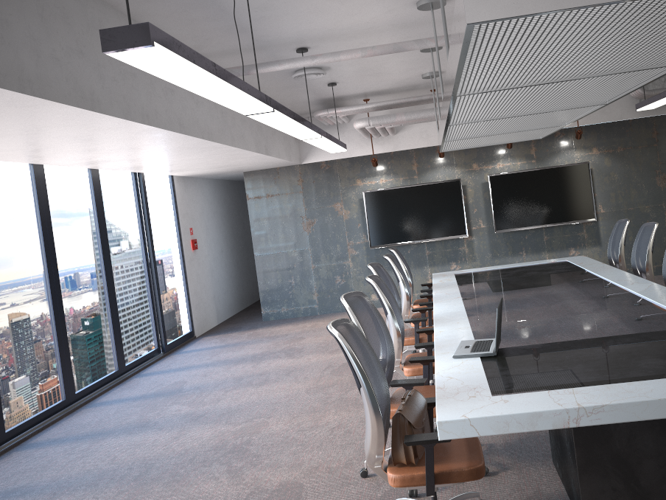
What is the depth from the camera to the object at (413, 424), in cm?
327.3
